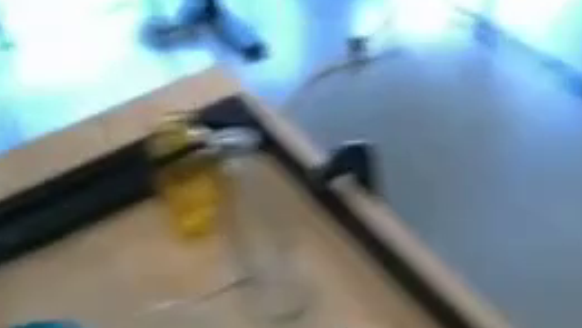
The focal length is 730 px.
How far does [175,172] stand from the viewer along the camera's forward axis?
636 mm

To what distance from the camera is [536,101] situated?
2.222 metres

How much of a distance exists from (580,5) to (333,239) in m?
2.283

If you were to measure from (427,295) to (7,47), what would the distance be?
273.0 centimetres

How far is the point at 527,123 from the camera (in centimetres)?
213.9

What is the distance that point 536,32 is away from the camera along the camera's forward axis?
252.4cm

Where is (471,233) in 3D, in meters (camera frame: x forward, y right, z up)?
(1.823, 0.449, -0.176)

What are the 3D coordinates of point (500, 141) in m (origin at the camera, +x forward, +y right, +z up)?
(2.092, 0.588, 0.057)

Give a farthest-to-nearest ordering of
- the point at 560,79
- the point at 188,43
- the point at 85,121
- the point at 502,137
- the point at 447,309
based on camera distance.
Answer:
the point at 188,43, the point at 560,79, the point at 502,137, the point at 85,121, the point at 447,309

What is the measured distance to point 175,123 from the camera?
2.071 ft

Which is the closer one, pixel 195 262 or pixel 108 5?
pixel 195 262

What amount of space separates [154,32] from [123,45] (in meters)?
0.140

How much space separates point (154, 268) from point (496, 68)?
1950mm

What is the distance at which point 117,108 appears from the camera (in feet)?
2.782

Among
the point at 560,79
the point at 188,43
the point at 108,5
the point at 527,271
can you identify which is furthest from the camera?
the point at 108,5

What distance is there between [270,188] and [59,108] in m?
1.987

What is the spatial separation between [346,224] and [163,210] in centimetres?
18.1

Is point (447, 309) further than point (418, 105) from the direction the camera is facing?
No

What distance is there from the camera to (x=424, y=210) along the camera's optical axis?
1.903 meters

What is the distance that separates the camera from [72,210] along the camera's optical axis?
2.300ft

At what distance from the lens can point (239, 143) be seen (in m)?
0.542

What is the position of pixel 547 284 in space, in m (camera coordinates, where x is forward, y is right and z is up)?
(1.663, 0.585, -0.278)

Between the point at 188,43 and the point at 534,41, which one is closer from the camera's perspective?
the point at 534,41
